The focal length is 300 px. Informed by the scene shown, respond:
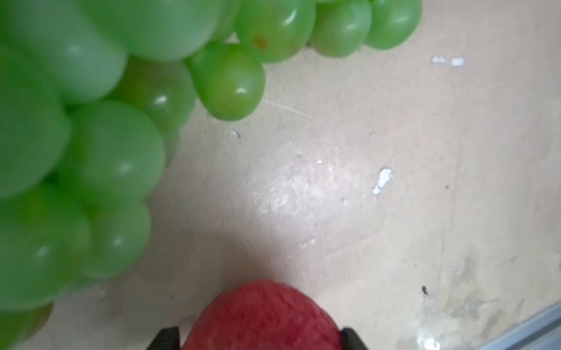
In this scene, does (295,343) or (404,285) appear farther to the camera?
(404,285)

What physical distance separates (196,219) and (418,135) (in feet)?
0.304

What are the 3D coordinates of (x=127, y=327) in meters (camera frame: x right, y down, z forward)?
(-0.055, 0.051, 0.103)

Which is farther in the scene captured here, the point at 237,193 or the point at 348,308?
the point at 348,308

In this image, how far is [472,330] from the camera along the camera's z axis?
165 mm

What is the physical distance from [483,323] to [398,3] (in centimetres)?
15.9

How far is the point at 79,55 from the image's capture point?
0.044 m

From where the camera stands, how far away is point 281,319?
81 millimetres

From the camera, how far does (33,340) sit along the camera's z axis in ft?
0.306

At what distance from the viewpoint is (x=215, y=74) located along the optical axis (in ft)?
0.232

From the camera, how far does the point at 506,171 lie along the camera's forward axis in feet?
0.484

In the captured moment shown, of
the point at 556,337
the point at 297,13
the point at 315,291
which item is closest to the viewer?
the point at 297,13

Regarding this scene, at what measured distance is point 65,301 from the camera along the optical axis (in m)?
0.094

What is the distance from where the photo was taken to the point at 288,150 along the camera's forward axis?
0.109 metres

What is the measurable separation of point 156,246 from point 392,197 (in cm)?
9.4

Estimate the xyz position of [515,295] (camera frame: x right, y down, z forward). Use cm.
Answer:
(12.3, 6.0, 17.0)

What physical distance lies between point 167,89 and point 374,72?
0.080 m

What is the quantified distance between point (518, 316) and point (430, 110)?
0.423ft

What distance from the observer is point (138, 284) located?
101mm

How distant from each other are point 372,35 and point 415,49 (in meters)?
0.031

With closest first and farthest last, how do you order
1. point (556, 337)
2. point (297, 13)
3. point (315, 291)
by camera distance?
1. point (297, 13)
2. point (315, 291)
3. point (556, 337)

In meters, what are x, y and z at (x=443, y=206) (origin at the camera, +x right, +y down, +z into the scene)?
(0.071, 0.013, 0.140)
